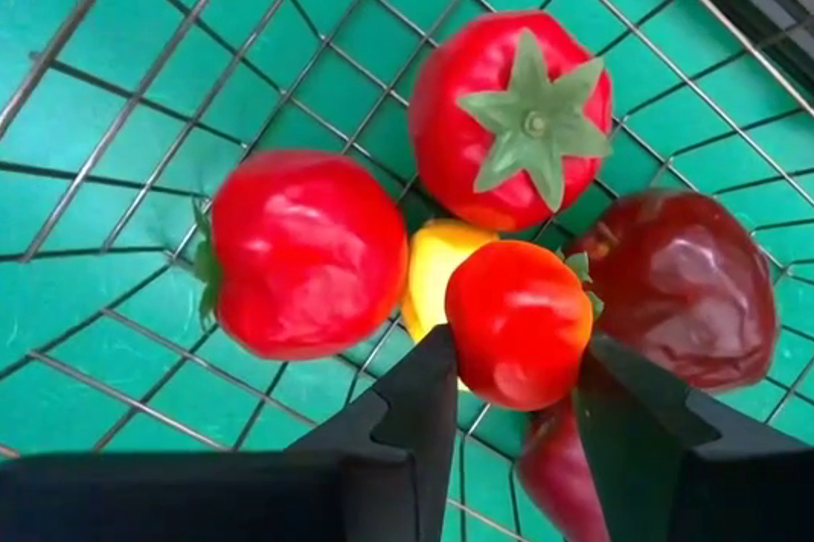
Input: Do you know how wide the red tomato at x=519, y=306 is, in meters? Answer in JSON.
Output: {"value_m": 0.029}
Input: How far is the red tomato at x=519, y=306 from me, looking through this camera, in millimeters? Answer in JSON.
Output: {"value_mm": 92}
